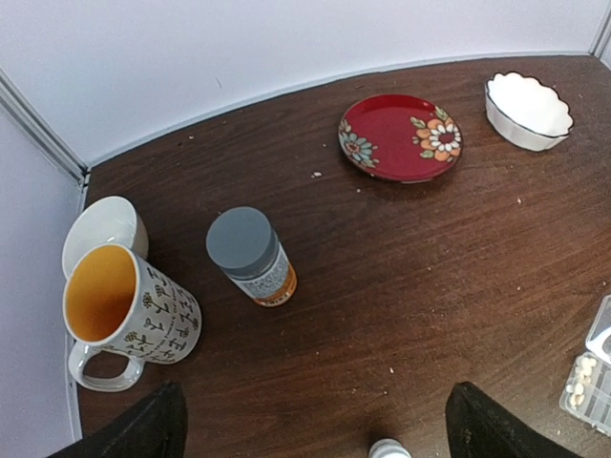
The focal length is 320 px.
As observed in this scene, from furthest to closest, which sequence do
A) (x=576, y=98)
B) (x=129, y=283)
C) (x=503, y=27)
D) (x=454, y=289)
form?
(x=503, y=27) → (x=576, y=98) → (x=454, y=289) → (x=129, y=283)

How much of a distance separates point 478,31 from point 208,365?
667 millimetres

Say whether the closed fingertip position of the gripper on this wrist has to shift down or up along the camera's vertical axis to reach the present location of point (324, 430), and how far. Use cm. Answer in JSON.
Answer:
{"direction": "down", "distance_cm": 12.1}

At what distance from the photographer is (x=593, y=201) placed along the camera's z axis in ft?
1.052

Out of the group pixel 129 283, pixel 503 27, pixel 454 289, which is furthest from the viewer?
pixel 503 27

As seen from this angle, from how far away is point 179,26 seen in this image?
34.7 cm

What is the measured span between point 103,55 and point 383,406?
1.821ft

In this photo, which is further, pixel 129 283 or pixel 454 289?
pixel 454 289

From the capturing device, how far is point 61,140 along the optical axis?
0.420m

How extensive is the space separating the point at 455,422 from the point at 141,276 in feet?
0.735

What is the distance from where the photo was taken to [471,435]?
73 mm

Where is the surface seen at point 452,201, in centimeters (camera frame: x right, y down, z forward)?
(15.8, -4.3, 34.7)

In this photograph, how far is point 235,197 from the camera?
38.4 centimetres

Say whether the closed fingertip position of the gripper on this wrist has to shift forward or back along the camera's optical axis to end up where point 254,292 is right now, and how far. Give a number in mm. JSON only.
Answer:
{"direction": "forward", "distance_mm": 174}

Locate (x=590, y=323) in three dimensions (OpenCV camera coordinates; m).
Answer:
(0.306, 0.094, 0.258)

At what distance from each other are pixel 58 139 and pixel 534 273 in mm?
722

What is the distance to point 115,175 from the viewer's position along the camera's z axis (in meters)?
0.438

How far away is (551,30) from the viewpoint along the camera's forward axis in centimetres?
45.0

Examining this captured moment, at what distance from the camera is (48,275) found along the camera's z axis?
36.6 centimetres

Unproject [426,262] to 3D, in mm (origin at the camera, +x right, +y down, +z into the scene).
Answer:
(115, 25, 318)

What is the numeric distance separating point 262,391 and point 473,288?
232mm

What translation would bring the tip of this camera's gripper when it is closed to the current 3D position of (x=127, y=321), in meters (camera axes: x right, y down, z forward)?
(-0.136, 0.006, 0.107)

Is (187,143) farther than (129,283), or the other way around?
(187,143)

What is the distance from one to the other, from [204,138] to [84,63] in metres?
0.226

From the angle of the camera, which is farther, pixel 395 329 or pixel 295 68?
pixel 295 68

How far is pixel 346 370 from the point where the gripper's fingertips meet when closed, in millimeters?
201

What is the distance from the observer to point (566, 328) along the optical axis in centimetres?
26.2
